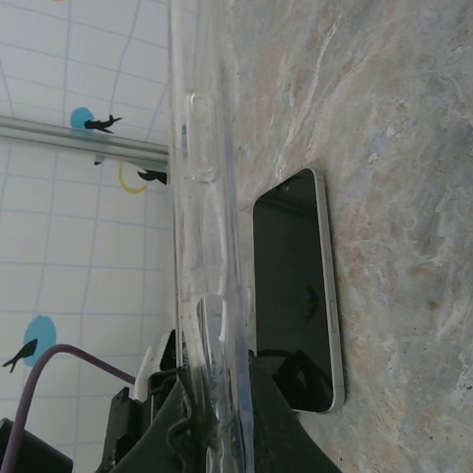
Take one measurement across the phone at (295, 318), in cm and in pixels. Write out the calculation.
True size ≈ 14.9 cm
Opposite edges: (284, 181), (304, 411)
Apparent size = sqrt((304 - 284)^2 + (411 - 181)^2) = 231 px
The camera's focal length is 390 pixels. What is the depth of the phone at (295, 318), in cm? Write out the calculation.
Distance = focal length * true size / apparent size = 390 * 14.9 / 231 = 25.2 cm
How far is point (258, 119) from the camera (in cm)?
35.4
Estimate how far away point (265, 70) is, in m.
0.351
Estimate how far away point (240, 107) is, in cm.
39.9
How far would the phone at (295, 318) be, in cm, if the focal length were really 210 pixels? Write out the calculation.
Distance = focal length * true size / apparent size = 210 * 14.9 / 231 = 13.5 cm
